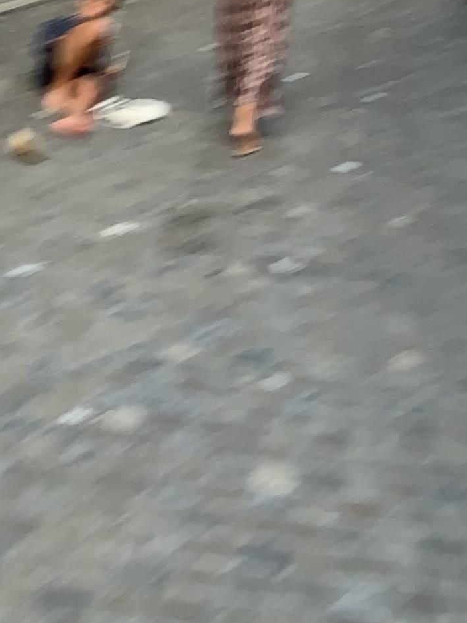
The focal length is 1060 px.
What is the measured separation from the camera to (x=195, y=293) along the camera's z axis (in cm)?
347

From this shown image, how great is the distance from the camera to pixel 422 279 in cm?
388

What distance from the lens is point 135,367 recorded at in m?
2.92

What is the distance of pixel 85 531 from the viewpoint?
2.18 meters

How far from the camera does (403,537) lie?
233cm

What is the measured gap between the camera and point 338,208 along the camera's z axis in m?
4.60

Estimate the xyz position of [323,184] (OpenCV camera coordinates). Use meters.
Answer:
(0.42, -0.59, 4.93)

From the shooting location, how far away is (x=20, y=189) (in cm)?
422

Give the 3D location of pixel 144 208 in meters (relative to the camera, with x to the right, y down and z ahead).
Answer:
(-0.36, -0.41, 4.22)

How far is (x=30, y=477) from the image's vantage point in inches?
92.3

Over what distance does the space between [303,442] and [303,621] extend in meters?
0.66

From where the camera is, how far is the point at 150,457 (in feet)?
8.09

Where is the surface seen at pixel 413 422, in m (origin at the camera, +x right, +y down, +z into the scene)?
(0.47, 0.29, 2.82)
